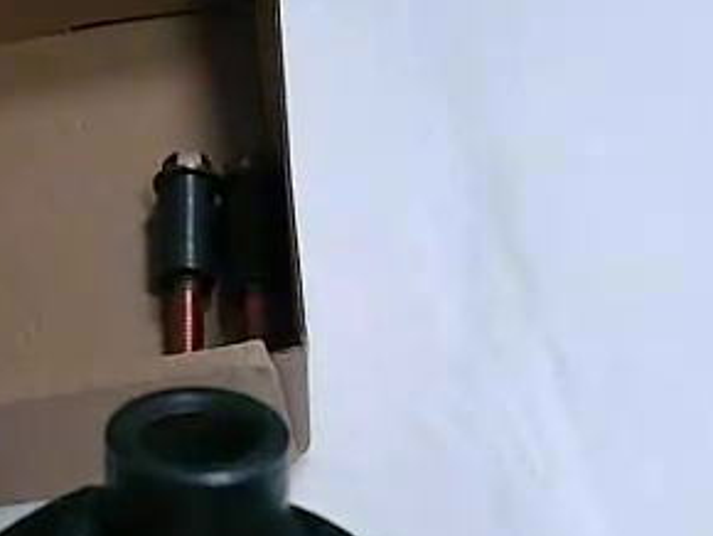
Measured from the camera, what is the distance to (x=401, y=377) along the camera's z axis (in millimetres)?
309

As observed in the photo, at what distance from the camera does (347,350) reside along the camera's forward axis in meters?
0.315

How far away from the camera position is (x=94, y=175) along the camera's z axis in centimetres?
35.2

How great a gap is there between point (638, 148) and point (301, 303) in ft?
0.425

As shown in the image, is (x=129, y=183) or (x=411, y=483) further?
(x=129, y=183)

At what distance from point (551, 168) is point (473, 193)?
0.024 m

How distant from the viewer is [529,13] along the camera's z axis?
374mm

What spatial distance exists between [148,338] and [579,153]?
139mm

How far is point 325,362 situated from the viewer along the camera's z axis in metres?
0.313

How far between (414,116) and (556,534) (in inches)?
5.51

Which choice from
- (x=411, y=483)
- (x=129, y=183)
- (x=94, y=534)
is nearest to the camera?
(x=94, y=534)

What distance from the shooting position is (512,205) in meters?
0.336

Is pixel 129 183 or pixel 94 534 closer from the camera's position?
pixel 94 534

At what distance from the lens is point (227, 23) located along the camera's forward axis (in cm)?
38.1

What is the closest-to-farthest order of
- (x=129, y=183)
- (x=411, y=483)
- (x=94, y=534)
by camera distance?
(x=94, y=534)
(x=411, y=483)
(x=129, y=183)

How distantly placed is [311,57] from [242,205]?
6.9cm

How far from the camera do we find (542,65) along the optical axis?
363mm

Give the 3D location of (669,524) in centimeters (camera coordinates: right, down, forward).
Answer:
(7.8, 6.4, 28.2)

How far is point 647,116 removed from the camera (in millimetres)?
349

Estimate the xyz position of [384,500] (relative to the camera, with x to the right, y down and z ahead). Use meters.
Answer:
(0.008, 0.061, 0.290)

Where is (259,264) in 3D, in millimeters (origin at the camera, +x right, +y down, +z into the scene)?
(-28, -1, 317)

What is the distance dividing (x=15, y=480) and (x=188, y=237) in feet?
0.283
